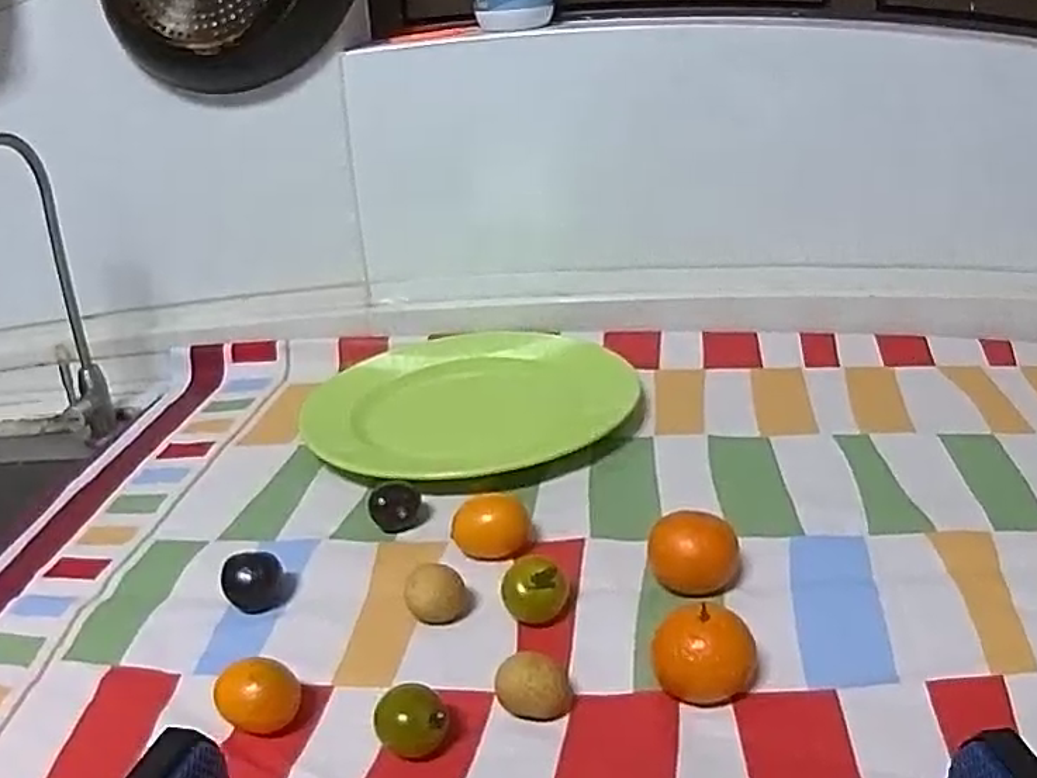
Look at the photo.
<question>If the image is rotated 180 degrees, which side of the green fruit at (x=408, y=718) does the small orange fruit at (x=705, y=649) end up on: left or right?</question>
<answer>left</answer>
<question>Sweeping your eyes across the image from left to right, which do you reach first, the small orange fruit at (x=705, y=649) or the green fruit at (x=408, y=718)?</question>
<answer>the green fruit</answer>
